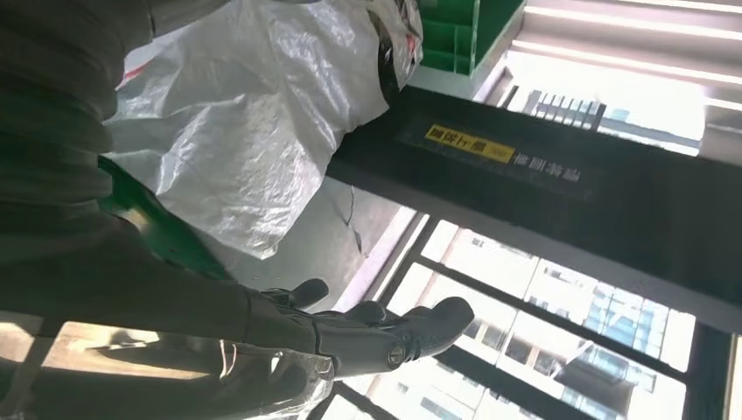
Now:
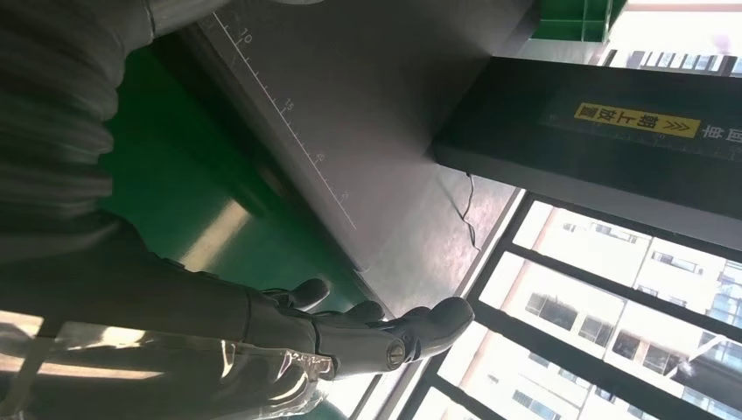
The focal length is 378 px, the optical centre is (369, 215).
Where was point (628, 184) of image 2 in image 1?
[456, 196]
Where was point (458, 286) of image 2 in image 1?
[346, 291]
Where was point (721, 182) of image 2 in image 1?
[520, 199]
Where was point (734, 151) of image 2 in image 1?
[533, 175]
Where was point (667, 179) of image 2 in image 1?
[484, 194]
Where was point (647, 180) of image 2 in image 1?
[470, 194]
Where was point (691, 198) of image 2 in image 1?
[498, 210]
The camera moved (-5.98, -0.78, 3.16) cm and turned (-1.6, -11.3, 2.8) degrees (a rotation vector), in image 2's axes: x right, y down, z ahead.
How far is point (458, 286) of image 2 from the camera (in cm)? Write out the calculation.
Same point in image 1: (346, 291)
Lens distortion: small
With the camera's turn undone = (346, 291) rotated by (1.6, 11.3, -2.8) degrees = (424, 280)
Disparity in x = 424 - 458 = -34 px
Pixels from centre = 424 - 369 = 55 px
Depth = (focal length * move right - pixels from centre * move ahead) / disparity = (378 * (-5.98) - 55 * 3.16) / (-34) = (-2260.44 - 173.8) / (-34) = -2434.24 / (-34) = 71.6 cm
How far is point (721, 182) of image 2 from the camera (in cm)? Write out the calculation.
Same point in image 1: (520, 199)
Lens distortion: small
With the camera's turn undone = (520, 199) rotated by (1.6, 11.3, -2.8) degrees = (614, 176)
Disparity in x = 614 - 721 = -107 px
Pixels from centre = 614 - 369 = 245 px
Depth = (focal length * move right - pixels from centre * move ahead) / disparity = (378 * (-5.98) - 245 * 3.16) / (-107) = (-2260.44 - 774.2) / (-107) = -3034.64 / (-107) = 28.4 cm
